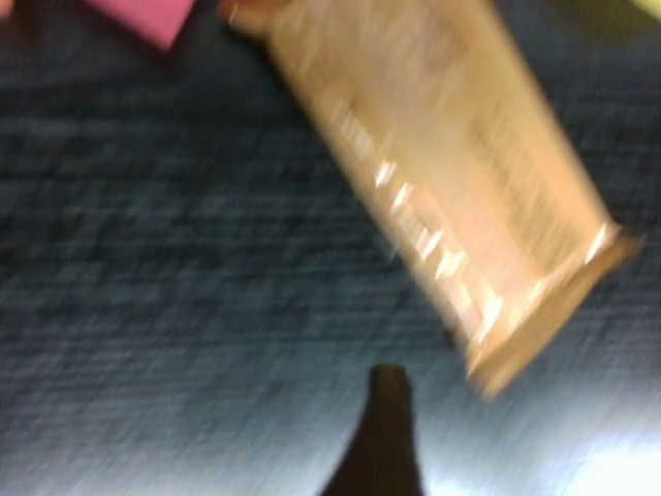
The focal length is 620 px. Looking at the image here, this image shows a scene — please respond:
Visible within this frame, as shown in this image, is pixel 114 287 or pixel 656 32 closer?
pixel 114 287

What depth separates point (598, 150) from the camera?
0.219 meters

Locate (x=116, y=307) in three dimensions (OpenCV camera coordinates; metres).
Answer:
(-0.059, 0.014, 0.174)

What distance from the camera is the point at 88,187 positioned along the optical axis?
0.170 meters

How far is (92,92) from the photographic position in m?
0.168

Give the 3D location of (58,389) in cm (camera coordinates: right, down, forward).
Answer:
(-7.3, 3.6, 17.2)

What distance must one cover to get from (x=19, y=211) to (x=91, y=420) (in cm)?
6.0

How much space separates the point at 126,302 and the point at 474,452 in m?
0.132

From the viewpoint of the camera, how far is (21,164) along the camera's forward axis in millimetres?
164

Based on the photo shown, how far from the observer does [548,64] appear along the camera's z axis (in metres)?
0.208

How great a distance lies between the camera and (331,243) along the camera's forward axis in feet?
0.624

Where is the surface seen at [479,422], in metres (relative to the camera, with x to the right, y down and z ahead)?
(0.054, 0.059, 0.221)

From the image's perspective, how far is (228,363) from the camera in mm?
185

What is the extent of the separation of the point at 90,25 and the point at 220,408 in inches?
4.44

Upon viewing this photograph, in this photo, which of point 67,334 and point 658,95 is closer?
point 67,334

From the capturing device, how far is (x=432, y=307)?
20.3 centimetres

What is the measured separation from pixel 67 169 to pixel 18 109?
1.9 centimetres

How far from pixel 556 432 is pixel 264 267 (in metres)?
0.131

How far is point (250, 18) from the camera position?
0.169 meters

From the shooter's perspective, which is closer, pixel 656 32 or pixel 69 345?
pixel 69 345

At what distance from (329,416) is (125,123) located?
107mm
